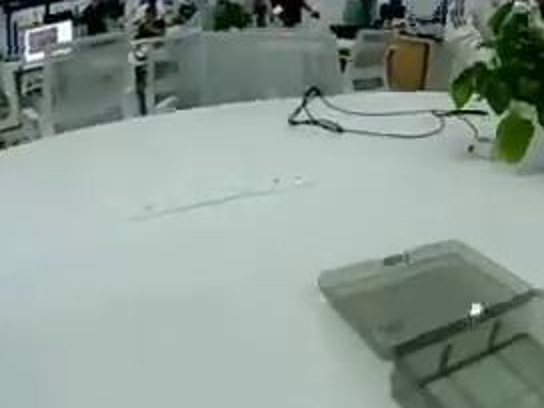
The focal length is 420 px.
Input: Camera-to-point [453, 199] range (millimeters)?
Output: 563 mm
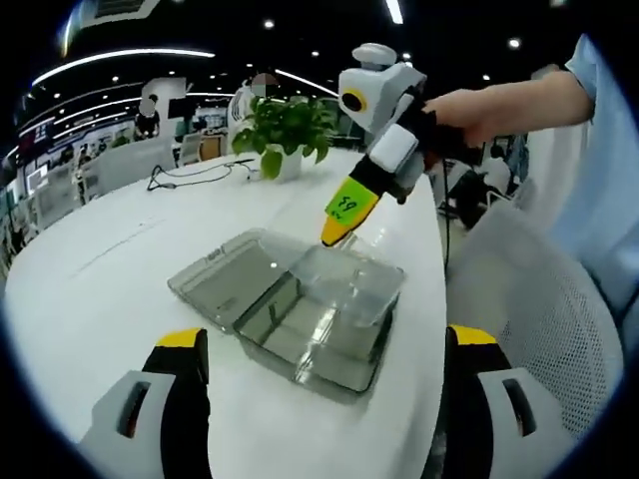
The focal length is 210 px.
Input: Camera-to-point [413, 371] range (millimeters)?
Output: 165 mm
